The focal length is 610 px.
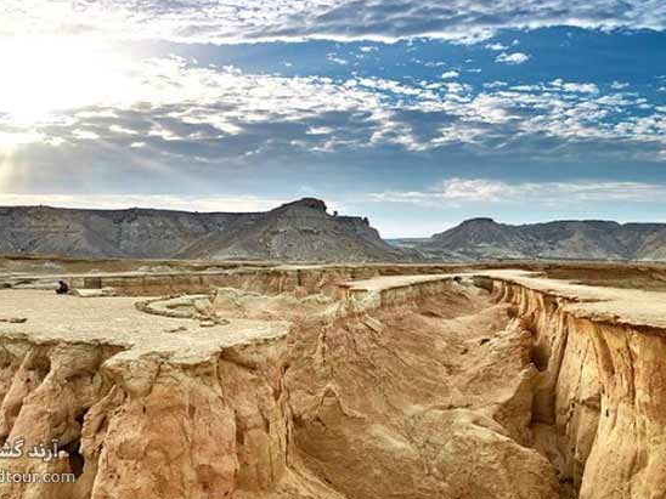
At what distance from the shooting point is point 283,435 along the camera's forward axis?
1129 cm

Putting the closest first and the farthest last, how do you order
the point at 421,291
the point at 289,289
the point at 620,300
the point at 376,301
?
the point at 620,300 → the point at 376,301 → the point at 421,291 → the point at 289,289

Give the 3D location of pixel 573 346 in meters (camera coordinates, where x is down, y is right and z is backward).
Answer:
(2.98, 7.33, -18.96)

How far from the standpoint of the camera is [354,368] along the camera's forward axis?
20.6m

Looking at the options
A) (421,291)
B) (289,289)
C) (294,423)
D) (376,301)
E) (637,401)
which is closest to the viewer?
(637,401)

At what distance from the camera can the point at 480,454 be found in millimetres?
15989

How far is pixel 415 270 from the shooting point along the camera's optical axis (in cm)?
6790

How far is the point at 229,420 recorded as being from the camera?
9824 mm

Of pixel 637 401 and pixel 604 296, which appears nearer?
pixel 637 401

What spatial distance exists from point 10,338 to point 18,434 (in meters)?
2.18

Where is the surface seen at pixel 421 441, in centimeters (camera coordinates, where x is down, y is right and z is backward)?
(542, 247, -1727)

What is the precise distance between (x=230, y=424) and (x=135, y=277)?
34080mm

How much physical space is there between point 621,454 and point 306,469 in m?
6.38

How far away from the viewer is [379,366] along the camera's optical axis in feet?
71.2

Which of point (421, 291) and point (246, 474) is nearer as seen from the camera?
point (246, 474)

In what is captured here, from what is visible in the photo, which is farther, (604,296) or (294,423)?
(604,296)

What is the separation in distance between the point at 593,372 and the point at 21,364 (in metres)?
13.0

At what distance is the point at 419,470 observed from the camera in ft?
50.8

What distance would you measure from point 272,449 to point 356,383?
9.56m

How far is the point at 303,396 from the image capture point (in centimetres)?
1732

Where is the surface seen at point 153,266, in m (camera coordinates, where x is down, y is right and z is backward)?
(1.97, -20.55, -68.84)

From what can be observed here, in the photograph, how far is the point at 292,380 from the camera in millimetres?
19151

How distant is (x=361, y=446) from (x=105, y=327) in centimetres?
719
